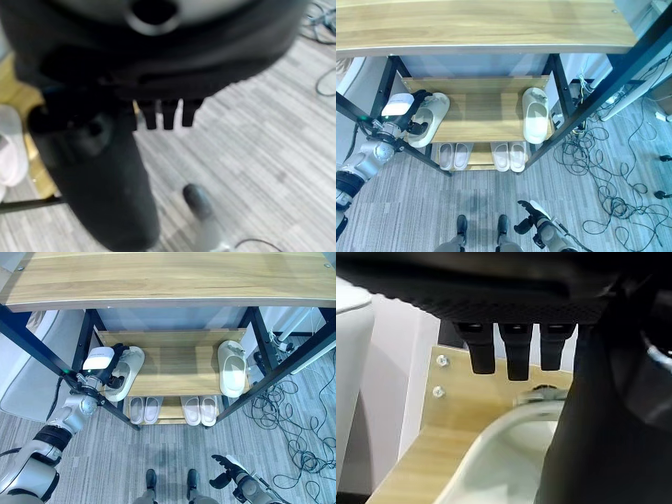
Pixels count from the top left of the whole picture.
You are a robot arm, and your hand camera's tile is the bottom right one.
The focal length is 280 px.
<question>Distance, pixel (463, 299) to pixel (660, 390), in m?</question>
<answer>0.049 m</answer>
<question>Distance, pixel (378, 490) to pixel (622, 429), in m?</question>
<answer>0.164 m</answer>
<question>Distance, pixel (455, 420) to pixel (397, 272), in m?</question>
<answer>0.244 m</answer>
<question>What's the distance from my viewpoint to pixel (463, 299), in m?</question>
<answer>0.069 m</answer>
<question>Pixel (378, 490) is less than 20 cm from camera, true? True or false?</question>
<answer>true</answer>
